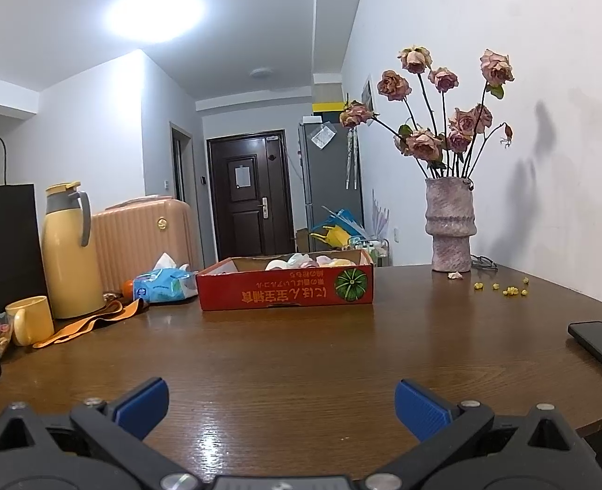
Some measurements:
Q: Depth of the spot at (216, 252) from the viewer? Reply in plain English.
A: The scene depth at the spot at (216, 252) is 5148 mm.
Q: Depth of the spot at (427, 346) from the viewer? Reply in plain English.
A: The scene depth at the spot at (427, 346) is 402 mm.
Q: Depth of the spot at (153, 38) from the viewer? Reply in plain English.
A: The scene depth at the spot at (153, 38) is 2660 mm.
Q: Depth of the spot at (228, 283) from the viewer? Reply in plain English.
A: The scene depth at the spot at (228, 283) is 625 mm.
